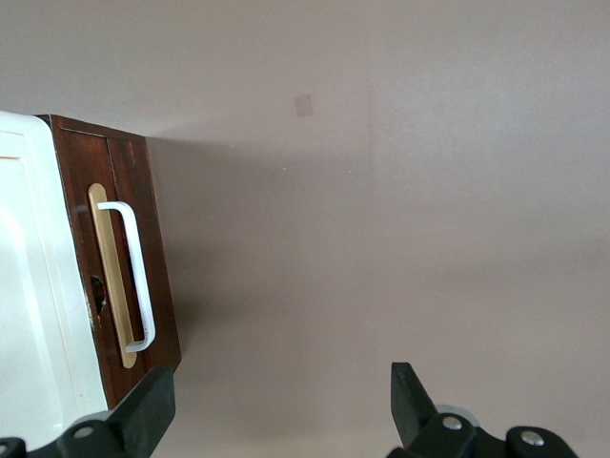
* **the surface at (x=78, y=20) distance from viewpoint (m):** 0.500
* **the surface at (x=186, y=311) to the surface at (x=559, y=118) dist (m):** 0.634
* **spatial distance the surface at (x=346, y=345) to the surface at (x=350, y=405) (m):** 0.110
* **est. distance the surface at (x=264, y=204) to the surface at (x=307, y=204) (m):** 0.064
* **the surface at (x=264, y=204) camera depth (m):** 0.553
